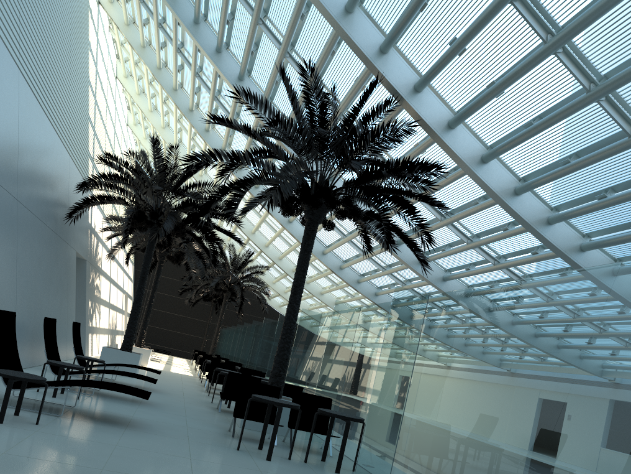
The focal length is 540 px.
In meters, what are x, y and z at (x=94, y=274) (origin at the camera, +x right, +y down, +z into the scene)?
(-8.23, 1.40, 20.20)

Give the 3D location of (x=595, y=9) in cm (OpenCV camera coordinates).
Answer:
(357, -283, 755)

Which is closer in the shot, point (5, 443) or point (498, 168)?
point (5, 443)

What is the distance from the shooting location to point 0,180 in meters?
9.82

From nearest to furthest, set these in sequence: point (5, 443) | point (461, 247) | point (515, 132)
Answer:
point (5, 443) < point (515, 132) < point (461, 247)

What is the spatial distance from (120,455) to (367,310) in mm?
5399

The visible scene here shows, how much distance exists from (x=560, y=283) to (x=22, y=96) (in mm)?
10767

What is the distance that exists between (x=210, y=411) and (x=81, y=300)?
9754 mm

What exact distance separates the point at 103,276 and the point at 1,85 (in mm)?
13732

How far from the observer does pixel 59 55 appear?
49.2 feet

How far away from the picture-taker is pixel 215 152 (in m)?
10.5

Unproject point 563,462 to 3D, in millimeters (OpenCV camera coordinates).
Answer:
(1975, 1766, 4055)

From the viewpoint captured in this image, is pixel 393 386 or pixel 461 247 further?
pixel 461 247

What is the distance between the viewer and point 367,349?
29.8ft

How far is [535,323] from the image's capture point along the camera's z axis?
5008 mm

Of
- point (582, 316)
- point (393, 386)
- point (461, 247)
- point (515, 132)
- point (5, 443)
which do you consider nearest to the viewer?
point (582, 316)

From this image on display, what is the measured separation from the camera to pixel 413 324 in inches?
287

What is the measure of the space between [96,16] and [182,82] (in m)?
3.64

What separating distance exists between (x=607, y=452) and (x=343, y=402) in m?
6.20

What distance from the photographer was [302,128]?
10552 mm

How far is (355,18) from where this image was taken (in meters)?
11.1

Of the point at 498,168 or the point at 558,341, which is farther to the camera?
the point at 498,168

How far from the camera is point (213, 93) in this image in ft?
63.4
